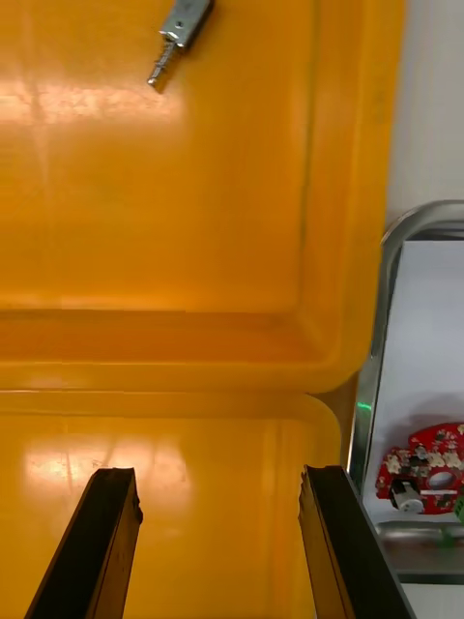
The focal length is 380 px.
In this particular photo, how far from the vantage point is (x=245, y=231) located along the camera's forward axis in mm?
225

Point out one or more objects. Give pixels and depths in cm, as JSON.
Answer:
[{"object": "board", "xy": [425, 469], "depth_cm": 25.6}]

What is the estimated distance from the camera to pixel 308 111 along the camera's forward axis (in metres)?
0.208

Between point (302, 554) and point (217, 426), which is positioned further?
point (217, 426)

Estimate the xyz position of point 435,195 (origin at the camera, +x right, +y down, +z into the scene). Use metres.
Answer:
(0.124, -0.061, 0.220)

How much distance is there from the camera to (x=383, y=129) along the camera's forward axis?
15.0 centimetres

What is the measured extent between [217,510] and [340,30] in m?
0.302

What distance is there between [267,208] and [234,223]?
21mm

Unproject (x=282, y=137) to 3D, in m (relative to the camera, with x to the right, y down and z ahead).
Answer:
(0.034, -0.091, 0.212)

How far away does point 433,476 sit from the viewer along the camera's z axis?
264 millimetres

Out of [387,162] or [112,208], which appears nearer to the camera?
[387,162]

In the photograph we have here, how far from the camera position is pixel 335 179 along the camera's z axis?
17.6 cm

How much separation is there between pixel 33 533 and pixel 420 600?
0.308m

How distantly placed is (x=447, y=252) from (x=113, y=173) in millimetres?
203

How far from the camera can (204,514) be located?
0.278 metres

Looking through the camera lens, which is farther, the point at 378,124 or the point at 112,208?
the point at 112,208

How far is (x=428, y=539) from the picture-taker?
28.1 centimetres

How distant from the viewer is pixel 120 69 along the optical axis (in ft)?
0.665
